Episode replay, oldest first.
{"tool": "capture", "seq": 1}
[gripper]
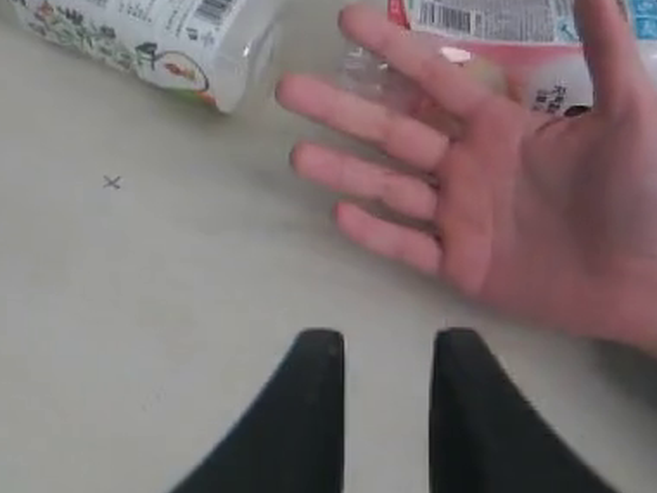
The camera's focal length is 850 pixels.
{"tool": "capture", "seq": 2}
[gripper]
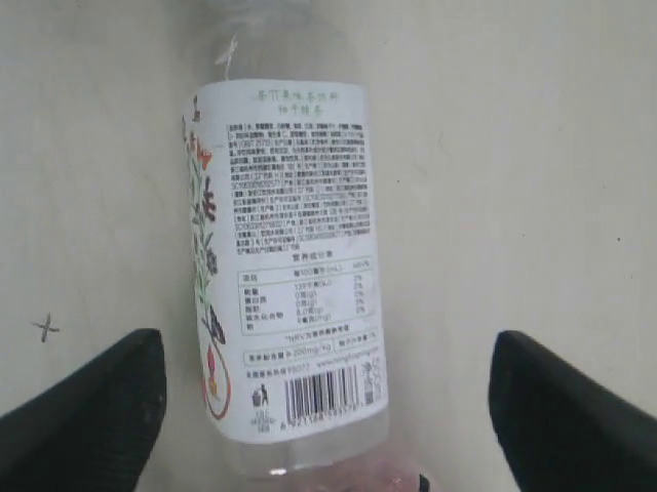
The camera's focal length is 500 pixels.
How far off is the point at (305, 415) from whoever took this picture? 155 mm
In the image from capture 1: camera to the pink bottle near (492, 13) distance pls 388 mm
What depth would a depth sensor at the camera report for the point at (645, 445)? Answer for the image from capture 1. 375 mm
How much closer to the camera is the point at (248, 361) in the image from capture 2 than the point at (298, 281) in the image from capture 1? 251 mm
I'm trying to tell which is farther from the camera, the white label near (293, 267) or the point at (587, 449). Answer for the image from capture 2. the white label near (293, 267)
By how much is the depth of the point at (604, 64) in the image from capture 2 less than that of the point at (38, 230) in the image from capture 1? 105 mm
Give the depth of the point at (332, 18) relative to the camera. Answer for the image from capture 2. 228 mm
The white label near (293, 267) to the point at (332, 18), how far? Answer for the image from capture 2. 130 mm
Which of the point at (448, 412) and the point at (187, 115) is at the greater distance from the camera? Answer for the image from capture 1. the point at (187, 115)
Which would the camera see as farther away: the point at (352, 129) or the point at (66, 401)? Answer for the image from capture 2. the point at (352, 129)
